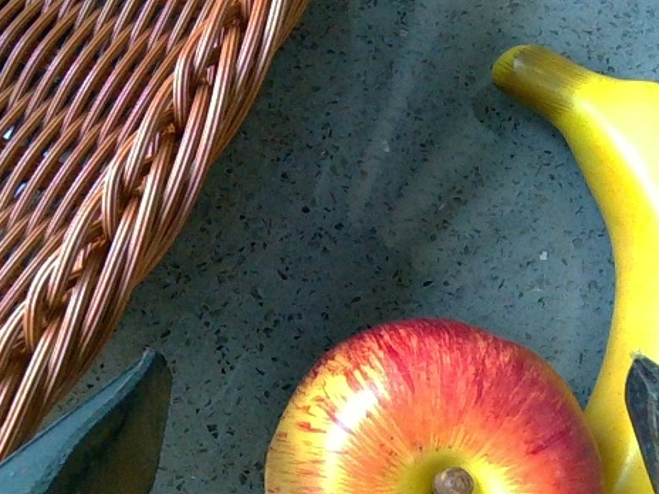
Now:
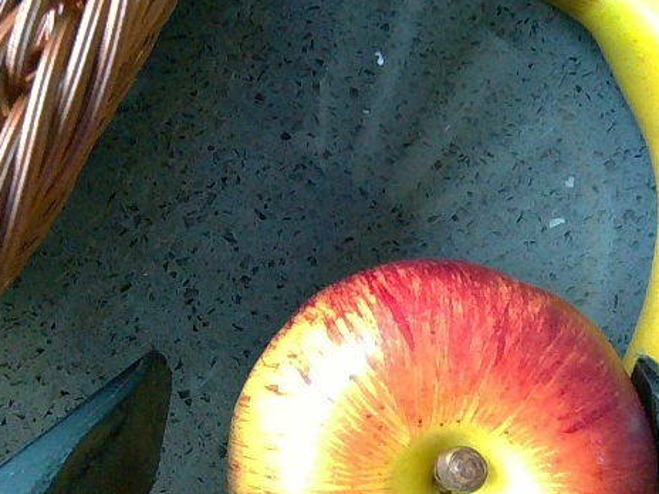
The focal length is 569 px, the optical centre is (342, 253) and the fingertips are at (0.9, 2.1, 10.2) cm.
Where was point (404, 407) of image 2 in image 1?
[408, 437]
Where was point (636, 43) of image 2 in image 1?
[598, 147]
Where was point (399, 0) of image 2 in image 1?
[404, 98]
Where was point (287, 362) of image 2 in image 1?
[316, 405]
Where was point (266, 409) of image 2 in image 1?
[300, 442]
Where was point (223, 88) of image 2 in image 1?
[254, 167]
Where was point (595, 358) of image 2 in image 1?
[552, 395]
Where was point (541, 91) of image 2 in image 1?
[521, 178]
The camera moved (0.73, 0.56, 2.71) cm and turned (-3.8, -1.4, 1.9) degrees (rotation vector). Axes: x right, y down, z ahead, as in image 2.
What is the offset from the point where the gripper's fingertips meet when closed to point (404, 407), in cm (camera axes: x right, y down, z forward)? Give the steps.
Match in image 1: (408, 437)
Lens distortion: small
Without the rotation = (408, 437) rotated by (3.8, 1.4, -1.9) degrees = (426, 394)
Parallax in x = 426 - 404 = 22 px
Pixels from centre = 426 - 342 = 84 px
Depth = (focal length * move right - pixels from centre * move ahead) / parallax = (569 * 0.73 - 84 * 2.71) / 22 = (415.37 - 227.64) / 22 = 187.73 / 22 = 8.5 cm
Right of the camera = (x - centre x) * depth / focal length = (404 - 342) * 8.5 / 569 = 0.9 cm
Down from the camera = (y - centre y) * depth / focal length = (407 - 253) * 8.5 / 569 = 2.3 cm
Offset = (right, down, depth) - fingertips = (0.9, 2.3, 8.5) - (0.9, 2.1, 10.2) = (0.0, 0.2, -1.7) cm
If I closed now, would that point be between the fingertips? yes
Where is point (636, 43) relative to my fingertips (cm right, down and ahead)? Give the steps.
Match in image 1: (598, 147)
Lens distortion: small
Without the rotation = (598, 147) rotated by (3.8, 1.4, -1.9) degrees = (615, 97)
Parallax in y = 97 - 43 = 54 px
Pixels from centre = 97 - 253 = -156 px
Depth = (focal length * move down - pixels from centre * move ahead) / parallax = (569 * 0.56 - (-156) * 2.71) / 54 = (318.64 - (-422.76)) / 54 = 741.4 / 54 = 13.7 cm
Right of the camera = (x - centre x) * depth / focal length = (636 - 342) * 13.7 / 569 = 7.1 cm
Down from the camera = (y - centre y) * depth / focal length = (43 - 253) * 13.7 / 569 = -5.1 cm
Offset = (right, down, depth) - fingertips = (7.1, -5.1, 13.7) - (0.9, 2.1, 10.2) = (6.2, -7.2, 3.5) cm
If I closed now, would that point be between the fingertips? no
